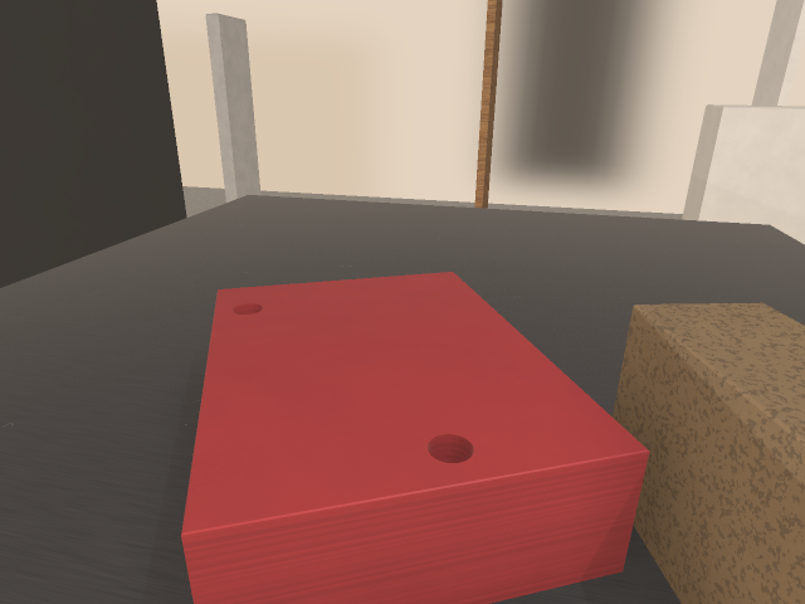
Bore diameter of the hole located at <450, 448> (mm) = 16 mm
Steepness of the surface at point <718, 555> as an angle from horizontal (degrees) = 90°
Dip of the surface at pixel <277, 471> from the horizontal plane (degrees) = 0°
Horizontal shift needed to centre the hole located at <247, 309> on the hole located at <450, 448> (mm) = 157 mm
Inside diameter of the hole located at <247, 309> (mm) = 16 mm
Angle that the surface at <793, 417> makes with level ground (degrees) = 0°
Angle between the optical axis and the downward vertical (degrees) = 68°
